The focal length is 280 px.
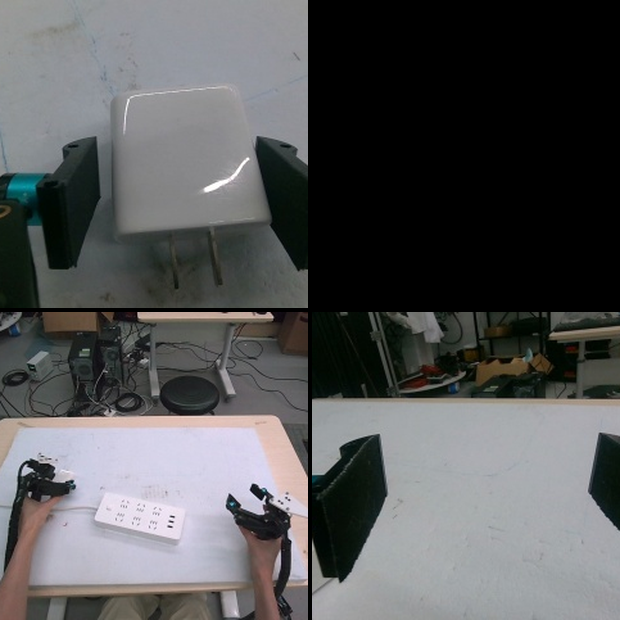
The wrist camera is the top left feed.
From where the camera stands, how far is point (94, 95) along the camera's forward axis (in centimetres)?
13.2

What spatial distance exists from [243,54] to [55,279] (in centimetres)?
13.0

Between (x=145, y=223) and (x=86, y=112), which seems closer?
(x=145, y=223)

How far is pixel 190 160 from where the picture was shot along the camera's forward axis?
0.270 ft

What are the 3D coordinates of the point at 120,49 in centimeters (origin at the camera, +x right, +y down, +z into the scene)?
(-1.8, -5.4, 14.3)

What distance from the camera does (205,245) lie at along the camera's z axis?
0.337 ft

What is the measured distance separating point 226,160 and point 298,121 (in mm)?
61

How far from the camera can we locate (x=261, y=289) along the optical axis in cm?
9.6

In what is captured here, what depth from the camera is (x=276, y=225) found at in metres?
0.081

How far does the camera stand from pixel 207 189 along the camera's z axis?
0.079m

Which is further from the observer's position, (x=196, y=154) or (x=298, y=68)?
(x=298, y=68)

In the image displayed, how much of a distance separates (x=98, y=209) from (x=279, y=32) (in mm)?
126

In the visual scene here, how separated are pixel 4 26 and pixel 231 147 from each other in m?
0.145

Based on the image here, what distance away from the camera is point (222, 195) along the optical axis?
0.256 feet

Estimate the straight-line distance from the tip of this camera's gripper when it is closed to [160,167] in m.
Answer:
0.033

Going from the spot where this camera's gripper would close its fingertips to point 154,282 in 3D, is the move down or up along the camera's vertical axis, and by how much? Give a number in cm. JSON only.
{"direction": "down", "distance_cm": 3.8}

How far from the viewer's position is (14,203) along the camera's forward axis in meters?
0.065

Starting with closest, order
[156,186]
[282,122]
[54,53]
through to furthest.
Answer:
[156,186]
[282,122]
[54,53]

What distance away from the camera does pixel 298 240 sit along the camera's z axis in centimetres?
7.2

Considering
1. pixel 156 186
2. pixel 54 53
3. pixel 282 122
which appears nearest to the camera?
pixel 156 186

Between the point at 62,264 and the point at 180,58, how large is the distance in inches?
4.28

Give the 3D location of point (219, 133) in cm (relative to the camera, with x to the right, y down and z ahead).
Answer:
(2.0, -0.6, 8.5)

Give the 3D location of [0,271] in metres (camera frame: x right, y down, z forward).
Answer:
(-0.027, 0.020, 0.048)

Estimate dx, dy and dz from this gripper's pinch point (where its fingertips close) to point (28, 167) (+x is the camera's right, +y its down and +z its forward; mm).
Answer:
(-62, -2, 5)

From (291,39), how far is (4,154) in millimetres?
150

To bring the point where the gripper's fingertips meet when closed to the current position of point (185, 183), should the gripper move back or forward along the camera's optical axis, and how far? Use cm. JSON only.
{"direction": "back", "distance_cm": 3.4}
